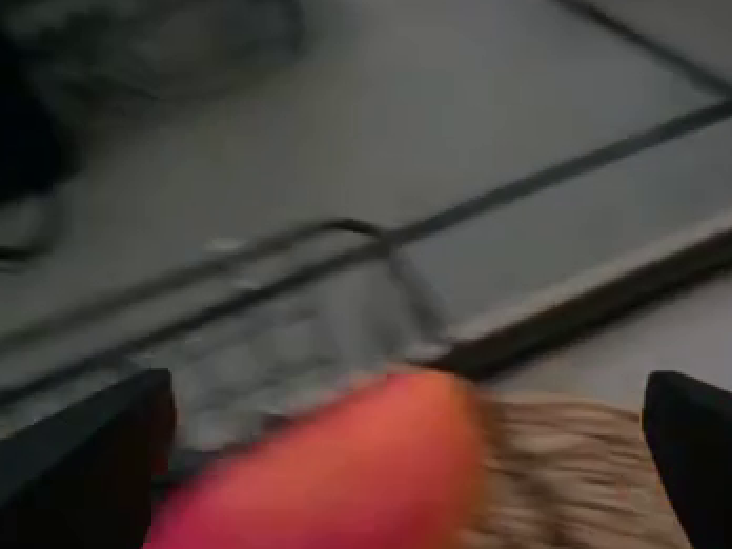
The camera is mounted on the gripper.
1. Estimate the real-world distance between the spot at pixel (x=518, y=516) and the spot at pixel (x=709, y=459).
0.22 m
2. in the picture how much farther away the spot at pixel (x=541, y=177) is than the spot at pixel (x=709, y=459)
1.71 m
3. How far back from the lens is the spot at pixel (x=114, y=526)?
0.08 m
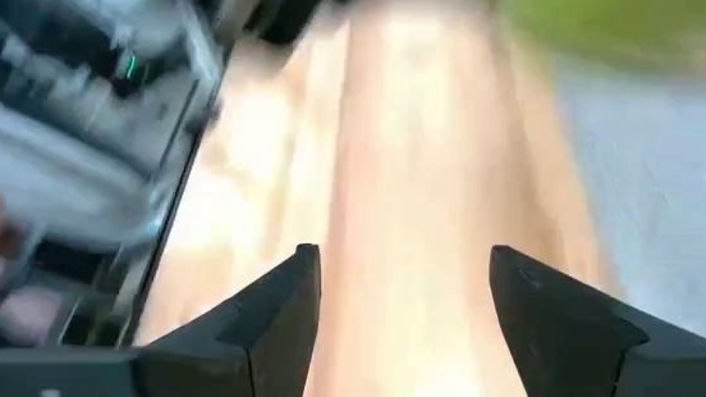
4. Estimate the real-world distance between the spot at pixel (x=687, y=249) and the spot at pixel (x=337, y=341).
0.18 m
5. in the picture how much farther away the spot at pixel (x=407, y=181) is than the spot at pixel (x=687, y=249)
0.11 m
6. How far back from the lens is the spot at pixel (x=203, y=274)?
0.35 m
